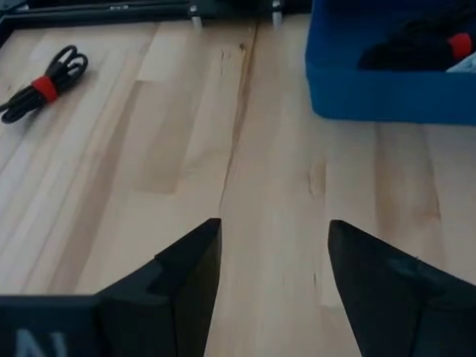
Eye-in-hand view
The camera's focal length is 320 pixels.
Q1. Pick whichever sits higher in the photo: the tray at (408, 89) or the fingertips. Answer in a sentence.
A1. In the photo, the tray at (408, 89) appears higher than the fingertips.

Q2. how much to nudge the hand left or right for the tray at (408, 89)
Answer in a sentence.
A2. The lateral shift required before the jaws line up with the tray at (408, 89) is 121 mm right.

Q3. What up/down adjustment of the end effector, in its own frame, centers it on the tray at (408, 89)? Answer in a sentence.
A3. In the end effector frame, the vertical misalignment between the approach axis and the tray at (408, 89) is 36 mm up.

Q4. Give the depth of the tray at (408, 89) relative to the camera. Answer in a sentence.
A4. The tray at (408, 89) lies at roughly 268 mm from the camera.

